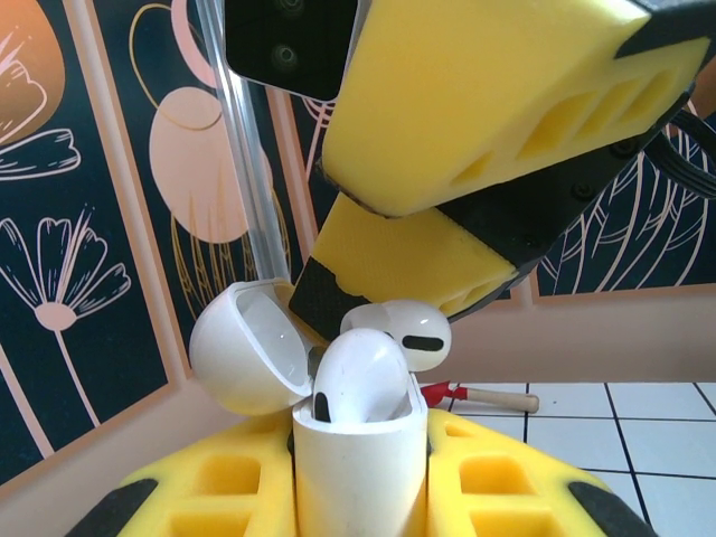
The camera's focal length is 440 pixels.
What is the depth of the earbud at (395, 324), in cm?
9.8
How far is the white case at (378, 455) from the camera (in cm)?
6.7
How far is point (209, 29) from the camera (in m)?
0.737
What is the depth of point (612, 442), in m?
0.477
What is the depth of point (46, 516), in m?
0.439
